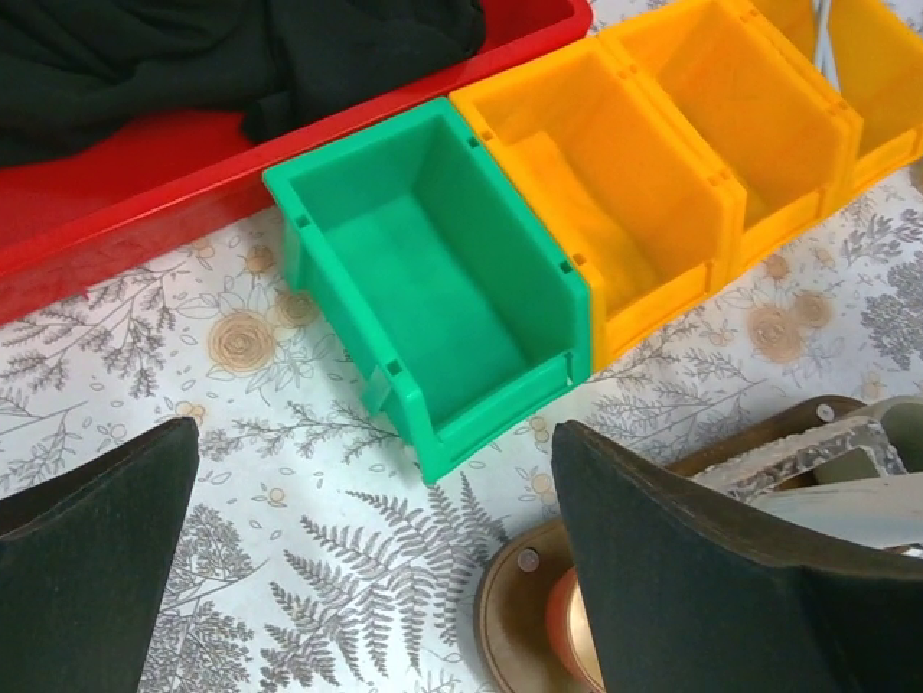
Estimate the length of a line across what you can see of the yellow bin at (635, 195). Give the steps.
Physical size ≈ 18.0 cm
Opposite edges: (548, 54), (686, 310)
Size in pixels = √((686 - 548)² + (310 - 54)²) = 291 px
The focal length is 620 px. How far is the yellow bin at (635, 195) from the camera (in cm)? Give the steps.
Depth = focal length · physical size / size in pixels = 620 · 18.0 / 291 = 38.4 cm
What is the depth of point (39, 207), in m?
0.374
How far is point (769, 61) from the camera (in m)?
0.417
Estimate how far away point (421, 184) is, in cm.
40.3
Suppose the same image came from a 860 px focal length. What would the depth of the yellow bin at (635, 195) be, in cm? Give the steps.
Depth = focal length · physical size / size in pixels = 860 · 18.0 / 291 = 53.2 cm
